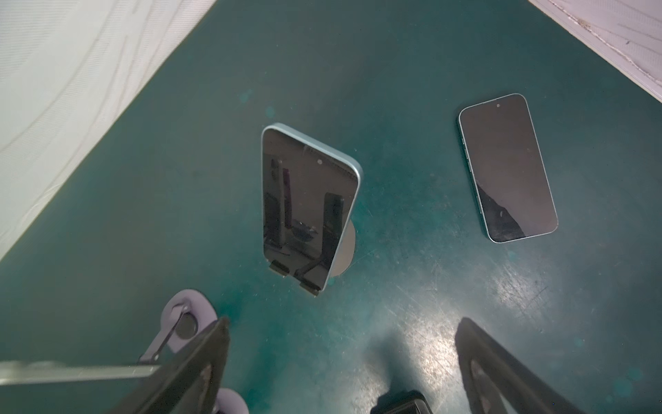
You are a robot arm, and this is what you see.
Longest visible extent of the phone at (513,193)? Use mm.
149
